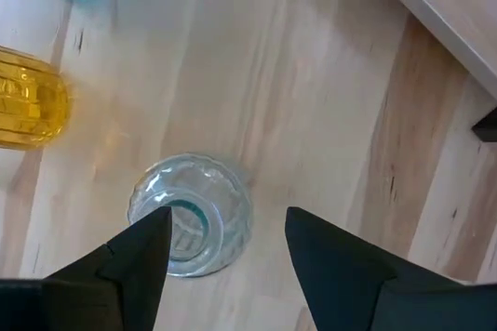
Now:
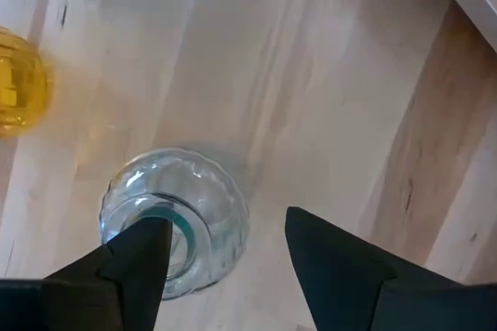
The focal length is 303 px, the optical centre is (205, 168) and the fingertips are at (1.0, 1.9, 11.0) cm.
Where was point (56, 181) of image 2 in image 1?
[78, 186]
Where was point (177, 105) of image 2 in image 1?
[181, 113]
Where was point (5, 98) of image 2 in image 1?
[31, 111]
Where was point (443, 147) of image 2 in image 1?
[419, 132]
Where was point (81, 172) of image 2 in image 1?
[99, 176]
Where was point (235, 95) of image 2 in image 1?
[230, 102]
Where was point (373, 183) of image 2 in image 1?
[359, 172]
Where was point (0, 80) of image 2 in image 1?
[29, 96]
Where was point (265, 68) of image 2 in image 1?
[256, 75]
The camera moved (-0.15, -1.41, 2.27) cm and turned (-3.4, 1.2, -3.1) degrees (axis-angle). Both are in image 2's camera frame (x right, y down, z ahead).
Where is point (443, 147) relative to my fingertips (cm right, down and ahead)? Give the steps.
Match in image 1: (419, 132)
Lens distortion: small
Without the rotation = (419, 132) rotated by (3.4, -1.2, 3.1) degrees = (413, 126)
Shift in x = 413 - 443 = -30 px
Pixels from centre = 413 - 205 = 208 px
Depth = (focal length * move right - pixels from centre * move ahead) / shift = (303 * (-0.15) - 208 * 2.27) / (-30) = (-45.45 - 472.16) / (-30) = -517.61 / (-30) = 17.3 cm
Right of the camera ~ 13.8 cm
Down from the camera ~ -1.2 cm
Offset = (right, down, depth) - fingertips = (13.8, -1.2, 17.3) - (1.0, 1.9, 11.0) = (12.8, -3.1, 6.3) cm
Would closing now pinch that exact spot? no
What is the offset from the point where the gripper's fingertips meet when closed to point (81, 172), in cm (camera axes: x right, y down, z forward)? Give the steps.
Match in image 1: (99, 176)
Lens distortion: small
Without the rotation = (99, 176) rotated by (3.4, -1.2, 3.1) degrees = (92, 152)
Shift in y = 152 - 172 = -20 px
Pixels from centre = 152 - 168 = -16 px
Depth = (focal length * move down - pixels from centre * move ahead) / shift = (303 * (-1.41) - (-16) * 2.27) / (-20) = (-427.23 - (-36.32)) / (-20) = -390.91 / (-20) = 19.5 cm
Right of the camera = (x - centre x) * depth / focal length = (81 - 205) * 19.5 / 303 = -8.0 cm
Down from the camera = (y - centre y) * depth / focal length = (172 - 168) * 19.5 / 303 = 0.3 cm
Offset = (right, down, depth) - fingertips = (-8.0, 0.3, 19.5) - (1.0, 1.9, 11.0) = (-9.0, -1.6, 8.5) cm
Would closing now pinch that exact spot? no
